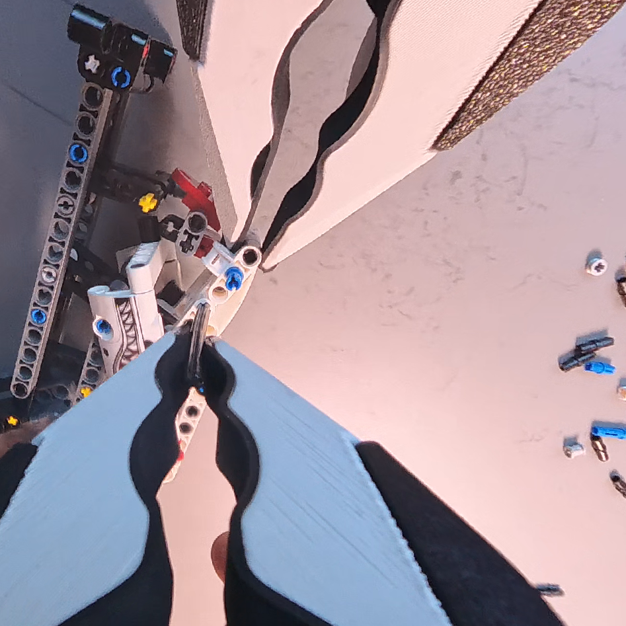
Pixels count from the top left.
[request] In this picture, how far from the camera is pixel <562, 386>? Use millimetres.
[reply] 309 mm
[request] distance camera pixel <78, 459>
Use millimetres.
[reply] 82 mm
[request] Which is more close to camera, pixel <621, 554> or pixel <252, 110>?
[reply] pixel <252, 110>
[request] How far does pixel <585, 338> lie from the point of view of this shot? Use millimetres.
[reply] 302 mm
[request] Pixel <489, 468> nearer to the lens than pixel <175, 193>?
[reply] no
